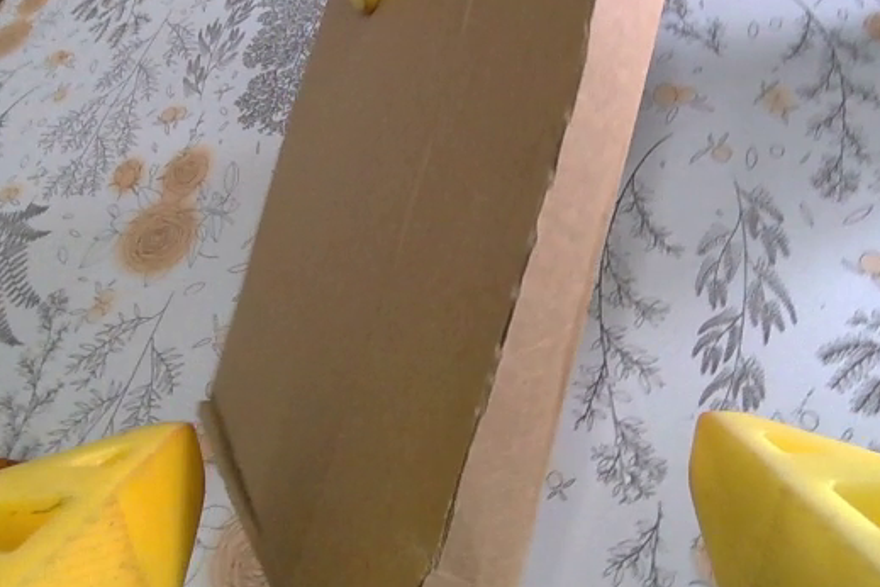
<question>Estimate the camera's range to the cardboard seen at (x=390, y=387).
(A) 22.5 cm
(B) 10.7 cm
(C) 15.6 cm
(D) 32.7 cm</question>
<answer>B</answer>
